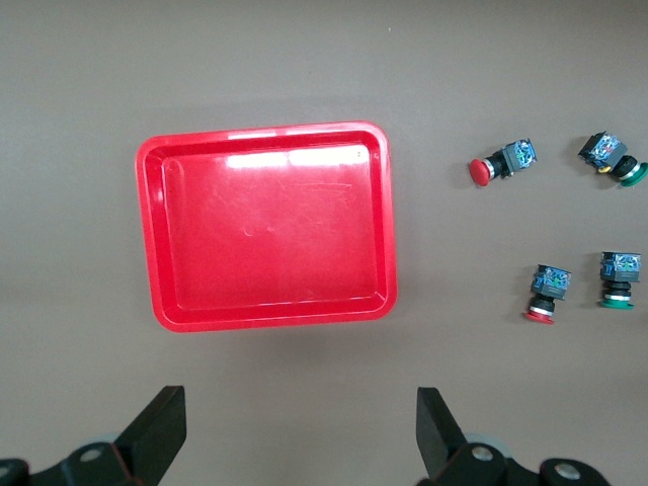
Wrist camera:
Which is at a greater distance from the camera, the surface at x=574, y=310 or the surface at x=174, y=404? Answer in a sentence.
The surface at x=574, y=310 is further.
Tell me which of the surface at x=184, y=429 and the surface at x=241, y=156 sits nearer to the lens. Answer in a sentence.
That would be the surface at x=184, y=429.
What's the distance from my viewpoint to the surface at x=540, y=403 (inches)? No need to be exact. Tell me briefly.
About 23 in from the camera.
How far off is the surface at x=26, y=415 from whoever took this picture (inches)? No need to be exact. Tell me briefly.
Depth: 23 in.
Checking: how far is the surface at x=574, y=310 from the surface at x=26, y=415 (inches)? No need to be exact. Tell me briefly.
Somewhere around 32 in.
Depth reading at the surface at x=602, y=275 (inches)? No need to be exact. Answer in a sentence.
The depth is 22 in.
